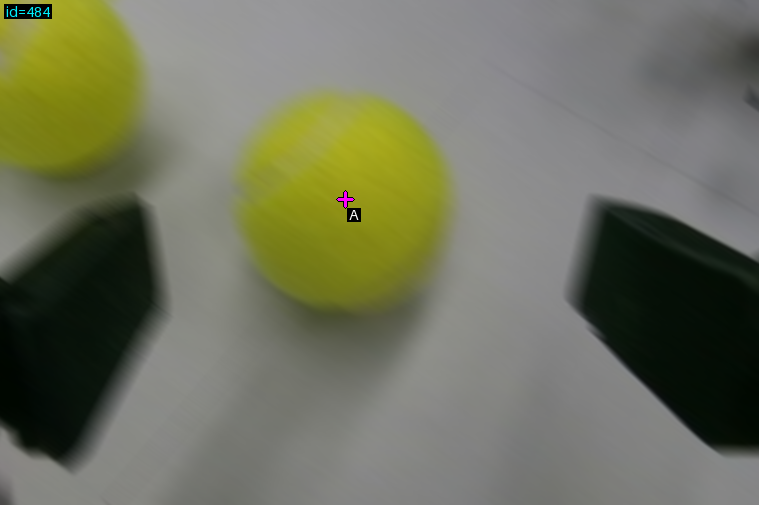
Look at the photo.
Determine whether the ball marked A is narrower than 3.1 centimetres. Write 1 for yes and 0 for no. 0
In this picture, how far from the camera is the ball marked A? Approx. 12.0 centimetres
